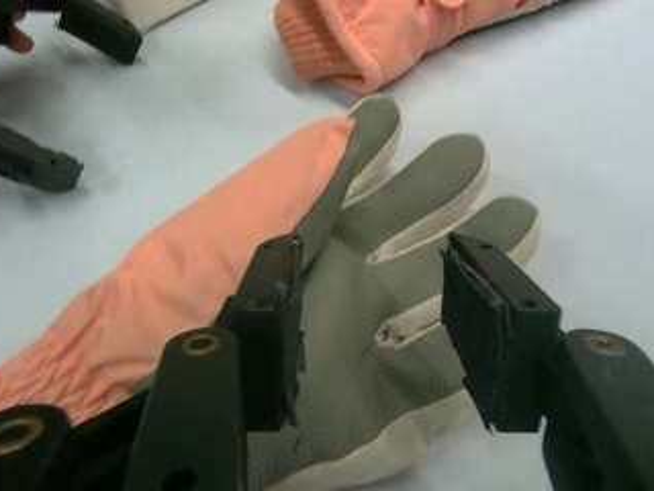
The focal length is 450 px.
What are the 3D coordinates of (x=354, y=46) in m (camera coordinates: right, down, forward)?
(0.013, -0.090, 0.199)

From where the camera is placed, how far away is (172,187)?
0.212 metres

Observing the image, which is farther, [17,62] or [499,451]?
[17,62]

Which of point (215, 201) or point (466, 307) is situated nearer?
point (466, 307)

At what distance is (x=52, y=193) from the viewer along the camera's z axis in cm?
21.6

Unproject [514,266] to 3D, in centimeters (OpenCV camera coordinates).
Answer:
(3.6, 0.4, 8.6)

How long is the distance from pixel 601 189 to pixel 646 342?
6.6cm

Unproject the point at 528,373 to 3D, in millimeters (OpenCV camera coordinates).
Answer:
(33, 21, 73)

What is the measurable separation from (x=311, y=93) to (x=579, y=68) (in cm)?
13.7

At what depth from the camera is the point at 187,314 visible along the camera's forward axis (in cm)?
16.1

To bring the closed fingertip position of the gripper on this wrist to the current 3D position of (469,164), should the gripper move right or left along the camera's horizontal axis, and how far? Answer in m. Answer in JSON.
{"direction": "right", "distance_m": 0.038}

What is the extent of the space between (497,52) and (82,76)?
0.234 metres

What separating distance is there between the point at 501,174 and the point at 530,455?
112 mm

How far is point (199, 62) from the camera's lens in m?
0.256

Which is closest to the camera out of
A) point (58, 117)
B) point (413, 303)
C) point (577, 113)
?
point (413, 303)

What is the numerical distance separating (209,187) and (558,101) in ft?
0.566

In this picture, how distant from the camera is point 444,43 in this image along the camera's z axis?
0.745 ft

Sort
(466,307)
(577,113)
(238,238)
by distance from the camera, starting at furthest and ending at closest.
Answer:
1. (577,113)
2. (238,238)
3. (466,307)

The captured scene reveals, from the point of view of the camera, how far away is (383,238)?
155 mm

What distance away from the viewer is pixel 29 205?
213 millimetres

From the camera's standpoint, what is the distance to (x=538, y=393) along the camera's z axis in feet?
0.242

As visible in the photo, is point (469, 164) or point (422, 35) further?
point (422, 35)

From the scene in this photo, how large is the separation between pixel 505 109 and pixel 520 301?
0.167 m

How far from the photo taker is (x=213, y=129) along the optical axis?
0.750ft

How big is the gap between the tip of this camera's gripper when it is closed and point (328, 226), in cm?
4.4

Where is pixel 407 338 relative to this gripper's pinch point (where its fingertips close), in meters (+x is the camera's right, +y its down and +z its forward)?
(0.012, 0.021, 0.016)

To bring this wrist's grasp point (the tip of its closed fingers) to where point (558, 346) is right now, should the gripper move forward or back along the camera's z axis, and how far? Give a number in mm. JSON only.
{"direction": "back", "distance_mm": 42}
